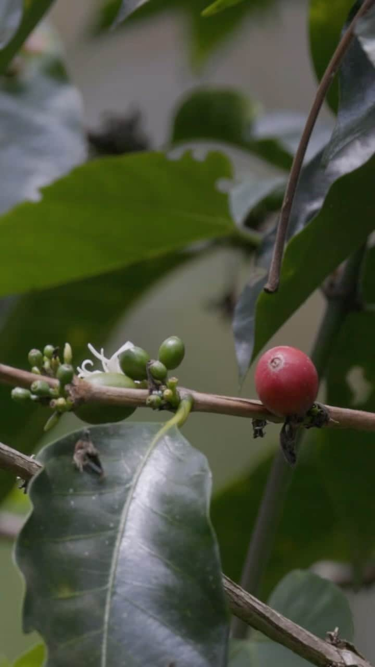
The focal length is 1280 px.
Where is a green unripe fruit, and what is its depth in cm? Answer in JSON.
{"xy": [101, 409], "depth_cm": 26.0}
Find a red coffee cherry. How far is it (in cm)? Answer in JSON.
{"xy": [286, 381], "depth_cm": 25.3}
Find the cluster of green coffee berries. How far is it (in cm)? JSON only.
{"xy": [125, 379], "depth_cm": 26.3}
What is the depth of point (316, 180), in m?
0.362
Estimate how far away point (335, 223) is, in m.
0.334
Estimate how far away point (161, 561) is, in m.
0.248
